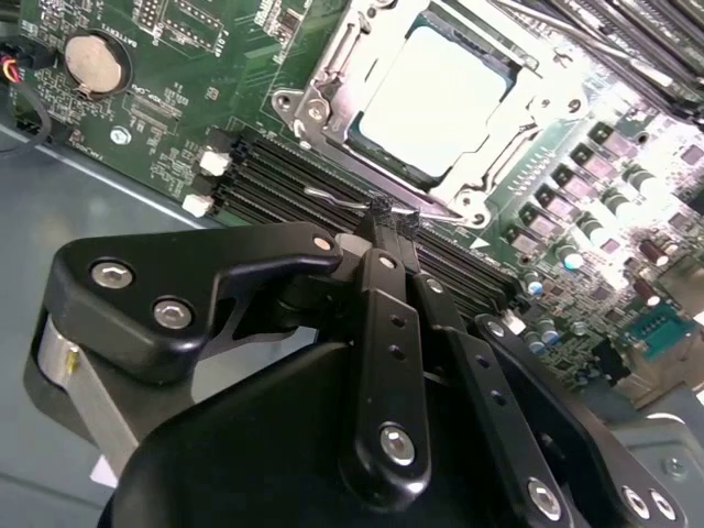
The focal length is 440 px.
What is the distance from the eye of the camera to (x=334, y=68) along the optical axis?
15.4 cm

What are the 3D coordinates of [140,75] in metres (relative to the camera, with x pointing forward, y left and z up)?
(0.164, 0.080, 0.071)

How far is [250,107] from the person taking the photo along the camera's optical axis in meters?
0.169

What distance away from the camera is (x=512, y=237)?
189 millimetres

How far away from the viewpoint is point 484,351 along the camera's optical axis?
0.098m

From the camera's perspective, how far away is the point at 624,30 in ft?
0.482

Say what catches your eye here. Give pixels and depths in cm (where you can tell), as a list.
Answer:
- cpu cover [501,149]: 16.7 cm
- coin cell battery [94,61]: 15.7 cm
- thin wire locking lever [331,198]

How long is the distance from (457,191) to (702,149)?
0.096 metres

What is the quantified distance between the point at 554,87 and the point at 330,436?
0.487 ft

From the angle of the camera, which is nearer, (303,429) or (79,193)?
(303,429)

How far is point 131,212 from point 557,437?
16.7 cm

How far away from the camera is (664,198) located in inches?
7.08

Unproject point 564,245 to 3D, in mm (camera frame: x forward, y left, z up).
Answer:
(194, -96, 7)

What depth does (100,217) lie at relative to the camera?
0.167 meters

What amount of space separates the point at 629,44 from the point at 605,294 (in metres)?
0.110

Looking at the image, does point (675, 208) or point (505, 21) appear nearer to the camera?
point (505, 21)

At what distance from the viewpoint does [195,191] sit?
6.87 inches
